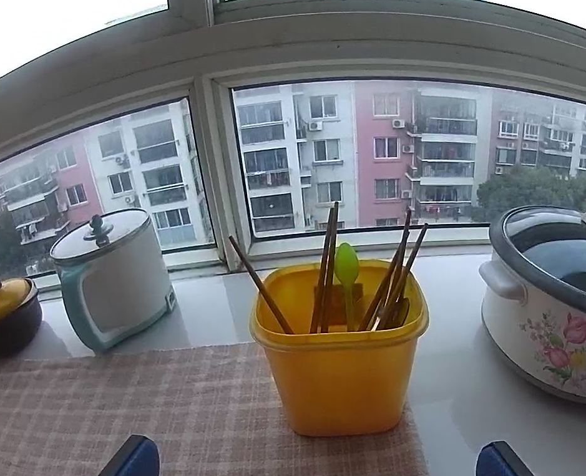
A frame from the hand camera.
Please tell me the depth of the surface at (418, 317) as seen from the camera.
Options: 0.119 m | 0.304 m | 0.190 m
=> 0.304 m
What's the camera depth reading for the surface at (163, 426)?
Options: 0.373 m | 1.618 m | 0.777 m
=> 0.373 m
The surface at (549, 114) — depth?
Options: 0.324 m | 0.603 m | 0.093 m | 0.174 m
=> 0.603 m
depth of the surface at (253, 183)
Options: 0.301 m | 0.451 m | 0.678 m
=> 0.678 m
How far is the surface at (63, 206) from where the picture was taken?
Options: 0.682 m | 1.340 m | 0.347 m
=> 0.682 m
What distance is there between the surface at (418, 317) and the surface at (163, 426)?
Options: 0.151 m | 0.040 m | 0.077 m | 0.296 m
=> 0.296 m
